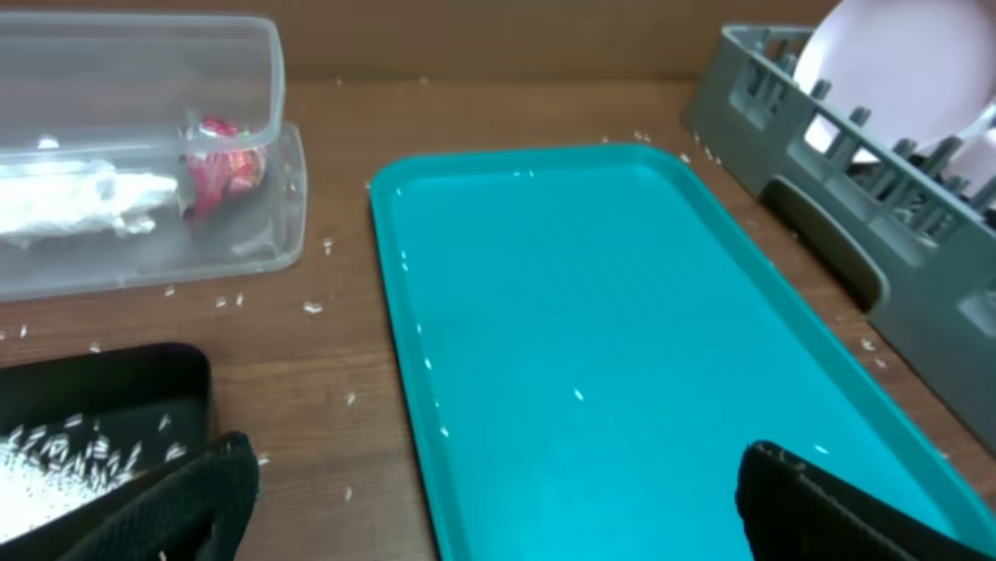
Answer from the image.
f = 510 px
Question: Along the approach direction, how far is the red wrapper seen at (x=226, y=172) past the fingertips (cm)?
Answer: Roughly 23.4 centimeters.

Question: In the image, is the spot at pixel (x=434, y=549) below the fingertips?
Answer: Yes.

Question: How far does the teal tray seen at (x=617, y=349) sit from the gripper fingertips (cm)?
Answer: I'd put it at 26.4 centimeters.

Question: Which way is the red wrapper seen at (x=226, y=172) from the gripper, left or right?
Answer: Going by the photo, left.

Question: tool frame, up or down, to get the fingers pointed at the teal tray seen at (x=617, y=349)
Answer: Go down.

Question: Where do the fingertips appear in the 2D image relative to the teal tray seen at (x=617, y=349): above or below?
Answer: In the 2D image, the fingertips are below the teal tray seen at (x=617, y=349).

